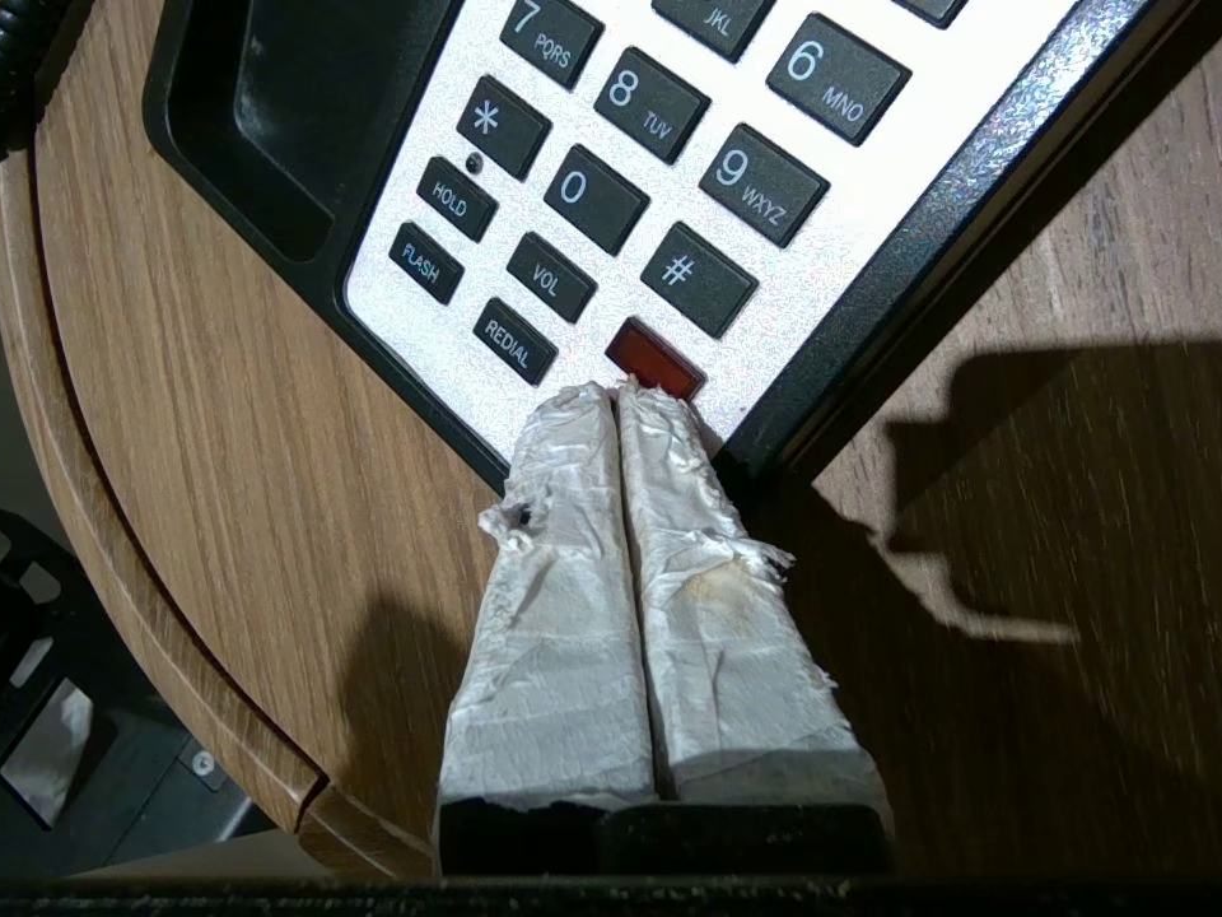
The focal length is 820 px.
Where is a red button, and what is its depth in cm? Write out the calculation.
Pixel: (637, 348)
Edge pixels: (616, 333), (691, 394)
Apparent span = √((691 − 616)² + (394 − 333)²) = 97 px
Real span ≈ 1.5 cm
Distance = focal length × real span ÷ apparent span = 820 × 1.5 ÷ 97 = 12.7 cm
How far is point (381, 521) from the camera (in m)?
0.198
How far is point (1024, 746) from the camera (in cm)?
13.6
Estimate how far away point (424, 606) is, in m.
0.196
